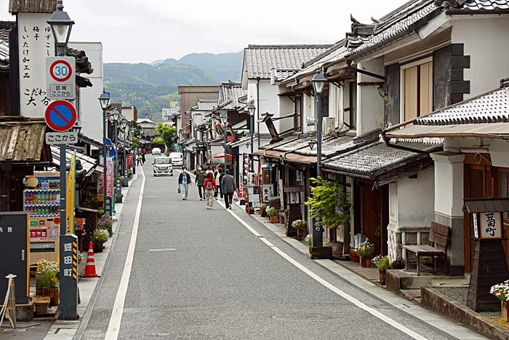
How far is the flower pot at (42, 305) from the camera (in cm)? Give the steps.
Endpoints: (41, 296), (41, 315)
True span ≈ 32.0 cm
Span in the image = 315 - 296 = 19 px
Focal length ≈ 750 px
Depth = focal length · true span / span in the image = 750 · 32.0 / 19 = 1263.2 cm
